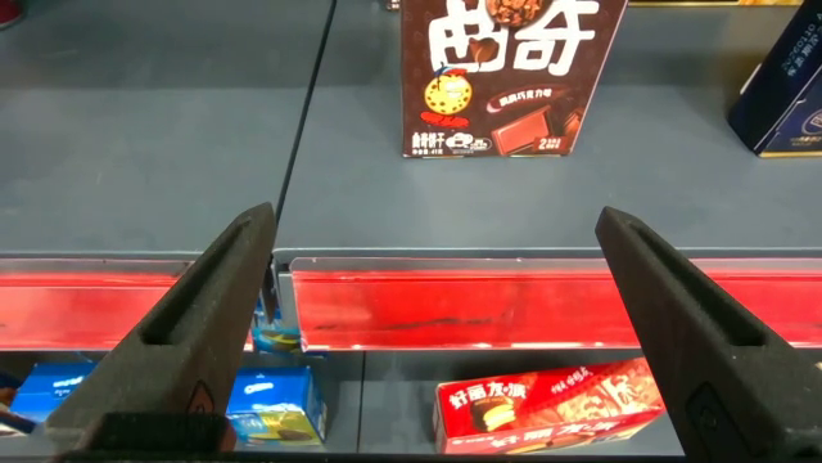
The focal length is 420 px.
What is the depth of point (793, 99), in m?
0.196
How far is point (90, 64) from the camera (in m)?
0.285
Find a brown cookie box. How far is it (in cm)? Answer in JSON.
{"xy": [514, 77], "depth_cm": 18.5}
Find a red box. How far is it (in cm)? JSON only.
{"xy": [552, 405], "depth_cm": 44.0}
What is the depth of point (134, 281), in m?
0.184
